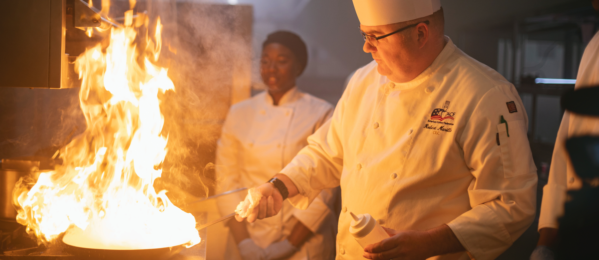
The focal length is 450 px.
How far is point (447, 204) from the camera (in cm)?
89.3
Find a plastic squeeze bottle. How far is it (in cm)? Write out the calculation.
Position in the image: (366, 229)
Edge pixels: (349, 214), (381, 239)
Apparent size = √((381 − 349)² + (239 − 214)²) = 41 px
Real size ≈ 7.3 cm
Distance = focal length × real size ÷ apparent size = 450 × 7.3 ÷ 41 = 80.1 cm
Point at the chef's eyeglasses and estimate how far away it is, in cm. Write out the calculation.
Position in the image: (375, 39)
Edge pixels: (364, 39), (429, 23)
Apparent size = √((429 − 364)² + (39 − 23)²) = 67 px
Real size ≈ 14.0 cm
Distance = focal length × real size ÷ apparent size = 450 × 14.0 ÷ 67 = 94.0 cm
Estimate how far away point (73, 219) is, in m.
0.856
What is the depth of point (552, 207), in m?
0.941
